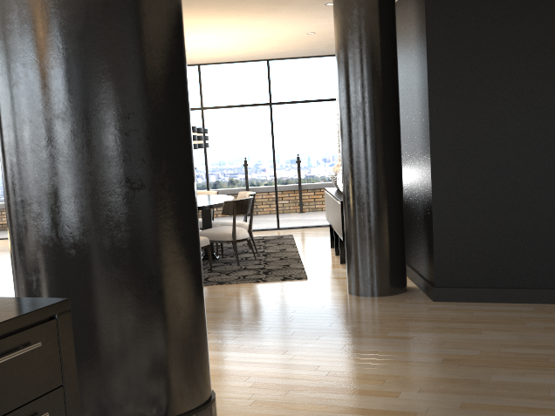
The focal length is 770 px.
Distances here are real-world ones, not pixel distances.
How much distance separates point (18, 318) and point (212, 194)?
867 cm

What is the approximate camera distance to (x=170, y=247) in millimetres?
3501

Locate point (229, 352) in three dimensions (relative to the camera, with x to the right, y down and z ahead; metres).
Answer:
(-0.34, 1.02, 5.40)

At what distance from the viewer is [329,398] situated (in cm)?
433

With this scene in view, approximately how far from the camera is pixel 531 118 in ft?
20.4

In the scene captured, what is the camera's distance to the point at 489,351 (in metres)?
5.05

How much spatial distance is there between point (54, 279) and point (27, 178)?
0.45 meters

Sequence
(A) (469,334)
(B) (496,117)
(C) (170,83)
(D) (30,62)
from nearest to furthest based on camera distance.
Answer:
1. (D) (30,62)
2. (C) (170,83)
3. (A) (469,334)
4. (B) (496,117)

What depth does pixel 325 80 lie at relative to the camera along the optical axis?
12.4m

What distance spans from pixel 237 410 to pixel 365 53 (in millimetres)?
3677

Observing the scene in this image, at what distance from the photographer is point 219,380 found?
4.77 metres

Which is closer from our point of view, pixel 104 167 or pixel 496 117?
pixel 104 167

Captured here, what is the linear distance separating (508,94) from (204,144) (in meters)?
5.08

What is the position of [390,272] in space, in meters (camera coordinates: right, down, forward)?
(1.02, 0.58, 6.95)

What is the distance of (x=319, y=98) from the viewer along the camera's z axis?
12.4 m

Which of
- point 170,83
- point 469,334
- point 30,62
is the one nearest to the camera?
point 30,62

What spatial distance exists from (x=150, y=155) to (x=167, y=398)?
3.65 ft

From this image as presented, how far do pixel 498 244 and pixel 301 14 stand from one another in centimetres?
327

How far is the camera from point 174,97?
352cm

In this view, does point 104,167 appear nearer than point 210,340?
Yes

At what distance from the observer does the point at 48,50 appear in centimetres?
324

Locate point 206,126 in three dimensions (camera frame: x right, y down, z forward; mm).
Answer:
(-1149, -1304, 12465)

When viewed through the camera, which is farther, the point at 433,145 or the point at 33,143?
the point at 433,145
